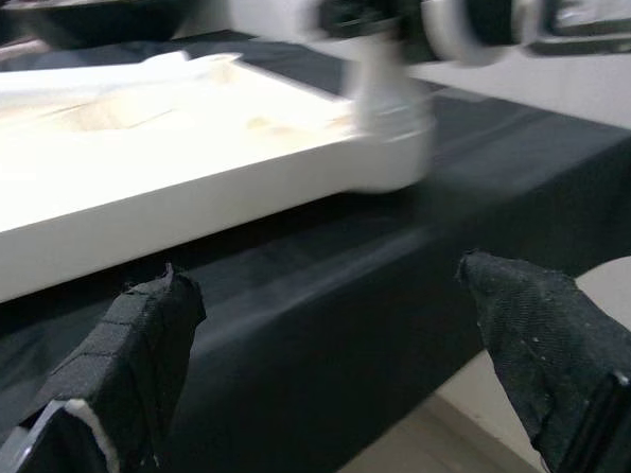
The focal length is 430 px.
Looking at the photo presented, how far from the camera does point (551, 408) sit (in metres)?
0.072

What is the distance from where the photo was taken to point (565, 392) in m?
0.069

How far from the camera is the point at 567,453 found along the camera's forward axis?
68 millimetres

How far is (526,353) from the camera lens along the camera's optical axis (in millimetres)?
79

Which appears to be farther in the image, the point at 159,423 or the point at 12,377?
the point at 12,377

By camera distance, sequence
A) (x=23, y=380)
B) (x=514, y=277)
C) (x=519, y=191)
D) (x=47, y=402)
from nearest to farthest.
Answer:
(x=47, y=402) → (x=514, y=277) → (x=23, y=380) → (x=519, y=191)

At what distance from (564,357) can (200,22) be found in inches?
36.78

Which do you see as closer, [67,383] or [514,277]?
[67,383]

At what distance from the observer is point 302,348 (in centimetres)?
22.7

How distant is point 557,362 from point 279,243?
0.639 feet

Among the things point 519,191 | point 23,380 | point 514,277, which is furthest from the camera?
point 519,191

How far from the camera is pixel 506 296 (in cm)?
8.7

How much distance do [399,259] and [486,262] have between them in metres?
0.147

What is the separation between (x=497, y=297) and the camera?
89mm

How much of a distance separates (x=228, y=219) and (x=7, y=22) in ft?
2.889

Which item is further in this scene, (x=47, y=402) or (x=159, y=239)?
(x=159, y=239)

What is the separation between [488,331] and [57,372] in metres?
0.082

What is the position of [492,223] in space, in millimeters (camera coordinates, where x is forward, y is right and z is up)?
(289, 118, 9)

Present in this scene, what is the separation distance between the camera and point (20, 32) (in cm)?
81.5

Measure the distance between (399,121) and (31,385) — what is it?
24.1cm

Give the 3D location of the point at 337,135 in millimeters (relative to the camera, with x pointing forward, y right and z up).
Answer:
(293, 15, 69)

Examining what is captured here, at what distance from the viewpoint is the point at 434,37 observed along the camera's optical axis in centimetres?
21.9

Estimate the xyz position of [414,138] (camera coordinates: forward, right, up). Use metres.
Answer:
(0.288, 0.066, 0.066)
